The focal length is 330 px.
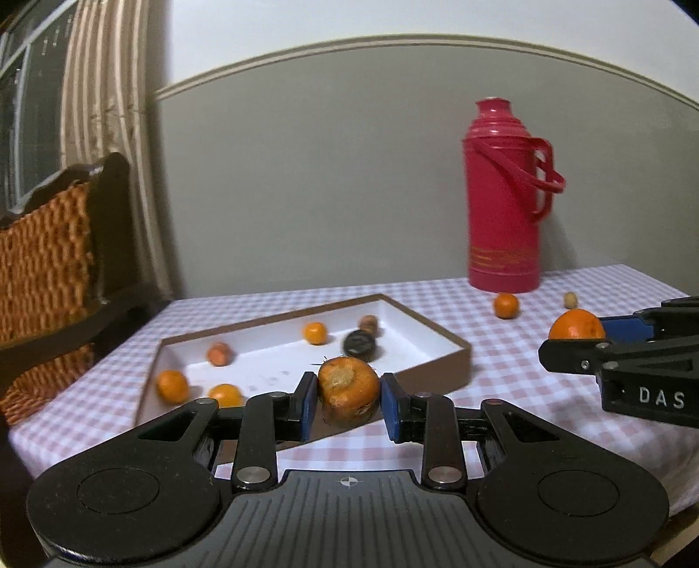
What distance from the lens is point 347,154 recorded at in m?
0.641

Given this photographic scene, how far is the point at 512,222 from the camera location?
0.512m

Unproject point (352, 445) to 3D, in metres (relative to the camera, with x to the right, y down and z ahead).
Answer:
(0.001, 0.122, 0.257)

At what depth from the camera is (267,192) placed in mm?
679

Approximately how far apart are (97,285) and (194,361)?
0.385m

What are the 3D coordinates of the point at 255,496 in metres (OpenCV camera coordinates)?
(-0.019, 0.038, 0.054)

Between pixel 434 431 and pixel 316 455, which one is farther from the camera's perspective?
pixel 316 455

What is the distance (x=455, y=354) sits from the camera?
0.297 meters

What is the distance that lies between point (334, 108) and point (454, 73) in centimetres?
27.9

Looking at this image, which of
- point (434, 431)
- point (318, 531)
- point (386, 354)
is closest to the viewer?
point (318, 531)

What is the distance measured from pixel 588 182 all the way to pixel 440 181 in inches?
15.41

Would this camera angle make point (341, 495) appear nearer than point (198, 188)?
Yes

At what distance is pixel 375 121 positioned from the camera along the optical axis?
2.012 ft

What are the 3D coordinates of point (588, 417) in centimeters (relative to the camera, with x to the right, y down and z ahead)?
(21.9, 10.8, 22.8)

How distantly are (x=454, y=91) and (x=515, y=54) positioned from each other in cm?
20.5

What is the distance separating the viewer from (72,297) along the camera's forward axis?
1.752 ft

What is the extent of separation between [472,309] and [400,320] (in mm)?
147

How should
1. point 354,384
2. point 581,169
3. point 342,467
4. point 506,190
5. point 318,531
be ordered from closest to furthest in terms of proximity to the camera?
point 318,531
point 354,384
point 342,467
point 506,190
point 581,169

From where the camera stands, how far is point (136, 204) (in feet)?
2.114

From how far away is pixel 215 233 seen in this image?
0.716 meters

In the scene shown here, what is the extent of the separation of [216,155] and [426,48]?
53.6 cm

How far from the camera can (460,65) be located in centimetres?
55.1

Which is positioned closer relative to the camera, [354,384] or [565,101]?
[354,384]
